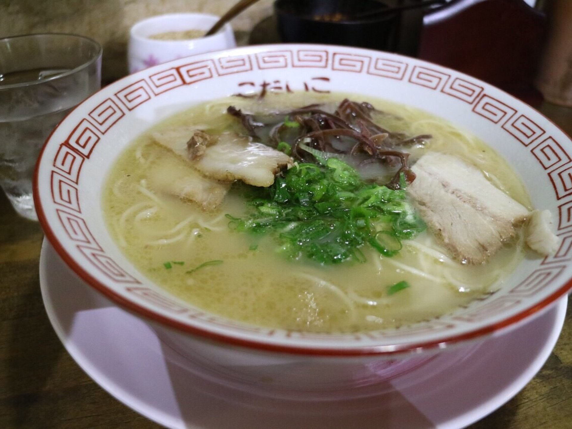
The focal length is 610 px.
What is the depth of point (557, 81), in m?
0.41
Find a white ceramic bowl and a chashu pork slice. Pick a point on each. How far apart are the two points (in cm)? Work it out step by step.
White ceramic bowl: pixel (174, 49), depth ≈ 35.7 cm
Chashu pork slice: pixel (227, 155), depth ≈ 29.2 cm
Difference in the image plane ≈ 7.8 cm
Depth difference = 35.7 - 29.2 = 6.5 cm
Straight-line distance = √(difference in the image plane² + depth difference²) = √(7.8² + 6.5²) = 10.2 cm
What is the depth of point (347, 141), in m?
0.31
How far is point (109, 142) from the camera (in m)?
0.29
